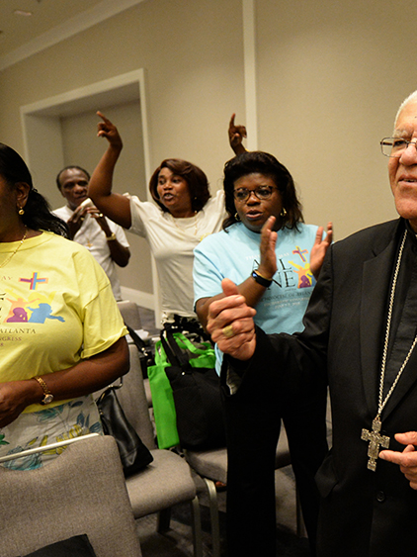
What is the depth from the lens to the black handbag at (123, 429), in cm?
190.0
